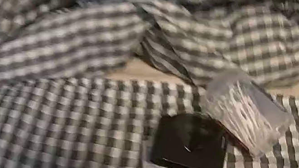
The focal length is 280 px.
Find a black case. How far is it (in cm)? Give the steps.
Pixel: (189, 145)
Endpoints: (155, 133), (225, 154)
Apparent size = √((225 - 155)² + (154 - 133)²) = 73 px
Actual size ≈ 7.1 cm
Depth = focal length · actual size / apparent size = 280 · 7.1 / 73 = 27.2 cm
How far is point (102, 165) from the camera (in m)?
0.275
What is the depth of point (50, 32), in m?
0.304
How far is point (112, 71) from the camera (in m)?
0.364
